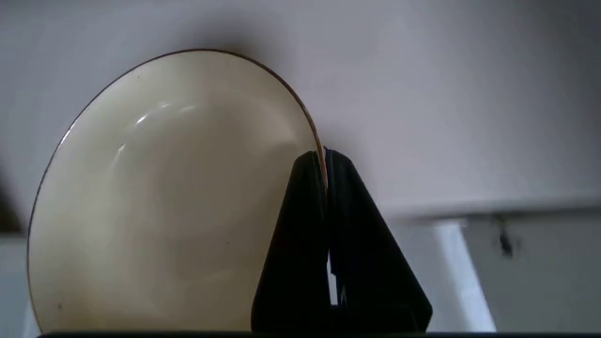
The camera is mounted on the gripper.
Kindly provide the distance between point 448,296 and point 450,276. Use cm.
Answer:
3.4 cm.
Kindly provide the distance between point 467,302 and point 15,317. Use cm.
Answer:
80.1 cm.
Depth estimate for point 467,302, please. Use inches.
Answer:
20.5 in.
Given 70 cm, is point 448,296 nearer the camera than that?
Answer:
Yes.
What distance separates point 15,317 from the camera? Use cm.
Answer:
54.7 cm.
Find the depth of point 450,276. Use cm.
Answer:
52.8 cm.
